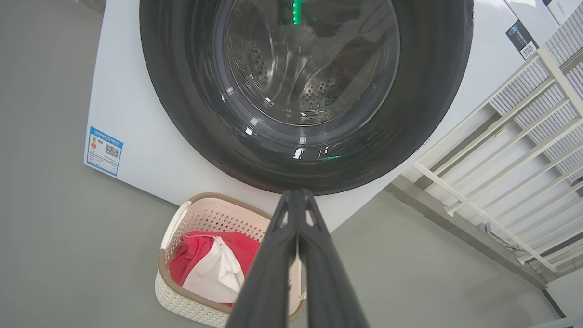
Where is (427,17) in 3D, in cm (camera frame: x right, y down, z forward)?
(18.3, -19.7, 30.1)

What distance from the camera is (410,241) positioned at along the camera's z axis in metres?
1.189

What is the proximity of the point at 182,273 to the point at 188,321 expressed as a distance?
0.092m

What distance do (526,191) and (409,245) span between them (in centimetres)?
122.8

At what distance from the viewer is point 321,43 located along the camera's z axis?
390 millimetres

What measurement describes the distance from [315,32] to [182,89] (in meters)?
0.236

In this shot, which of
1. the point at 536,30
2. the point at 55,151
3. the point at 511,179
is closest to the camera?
the point at 536,30

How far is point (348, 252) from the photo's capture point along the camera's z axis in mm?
853

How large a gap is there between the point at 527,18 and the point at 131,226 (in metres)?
0.803

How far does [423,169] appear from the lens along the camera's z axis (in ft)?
4.999

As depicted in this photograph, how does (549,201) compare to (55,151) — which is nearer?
(55,151)

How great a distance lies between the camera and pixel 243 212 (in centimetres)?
55.2

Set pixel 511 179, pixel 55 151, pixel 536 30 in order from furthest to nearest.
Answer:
pixel 511 179 → pixel 55 151 → pixel 536 30

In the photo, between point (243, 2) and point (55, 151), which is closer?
point (243, 2)

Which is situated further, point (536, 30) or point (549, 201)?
point (549, 201)

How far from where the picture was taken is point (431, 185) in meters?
1.714

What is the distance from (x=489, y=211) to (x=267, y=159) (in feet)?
6.851

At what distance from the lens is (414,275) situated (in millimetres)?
1003

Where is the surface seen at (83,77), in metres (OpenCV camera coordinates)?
(-0.644, -0.266, 0.706)

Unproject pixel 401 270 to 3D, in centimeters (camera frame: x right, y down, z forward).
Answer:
(45.7, 44.3, 97.3)

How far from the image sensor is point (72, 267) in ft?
1.319

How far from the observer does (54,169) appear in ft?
1.624

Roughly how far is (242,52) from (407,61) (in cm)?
27.2
